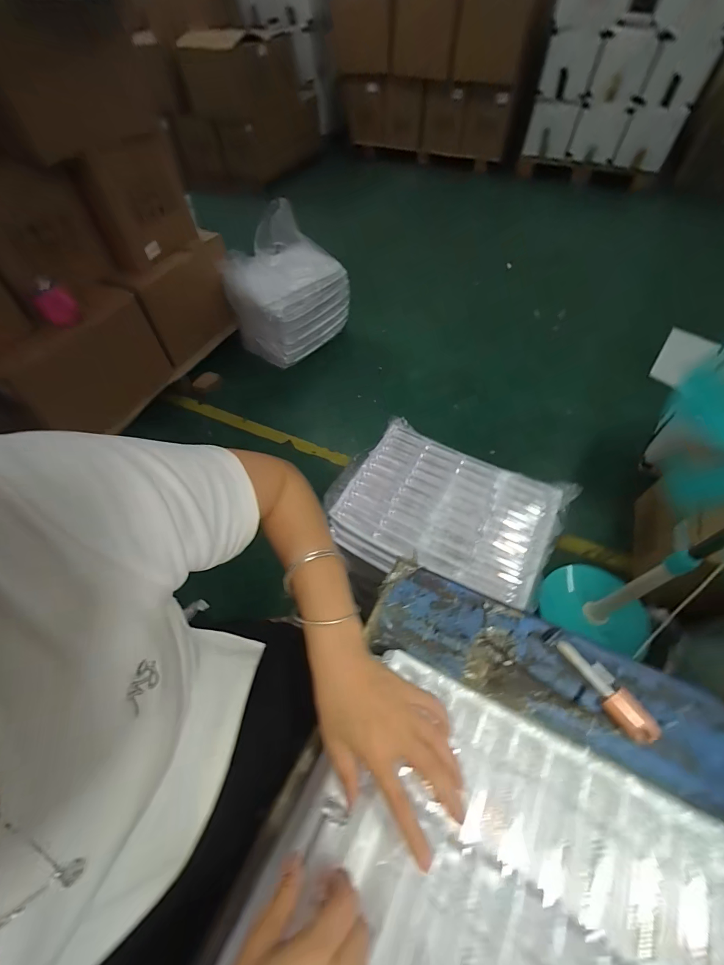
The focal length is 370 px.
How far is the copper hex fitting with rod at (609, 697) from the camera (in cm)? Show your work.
Opposite edges: (556, 642), (655, 741)
Real span: about 14.4 cm
Span in the image = sqrt((655 - 556)^2 + (741 - 642)^2) = 140 px
Distance = focal length * real span / span in the image = 370 * 14.4 / 140 = 38.1 cm
